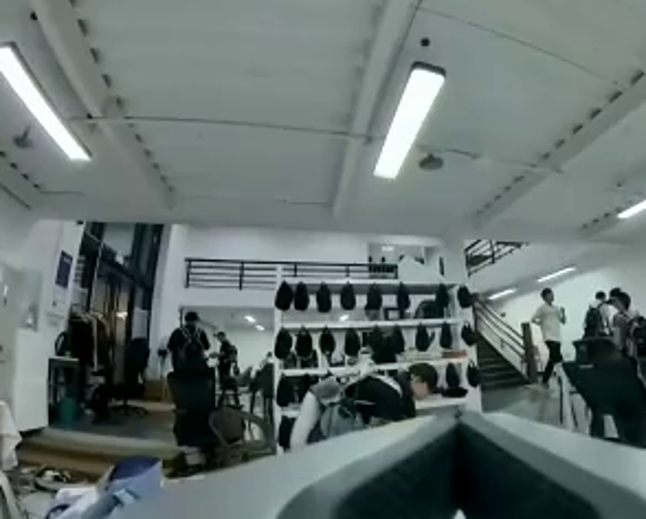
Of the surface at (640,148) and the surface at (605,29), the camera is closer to the surface at (605,29).
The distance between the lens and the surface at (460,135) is 2.51 m.
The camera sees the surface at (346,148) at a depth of 2.87 m.
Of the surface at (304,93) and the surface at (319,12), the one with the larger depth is the surface at (304,93).
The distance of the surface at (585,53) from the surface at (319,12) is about 1.68 m.
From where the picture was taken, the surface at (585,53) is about 1.46 m away.
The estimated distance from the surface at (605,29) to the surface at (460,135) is 1.40 m.
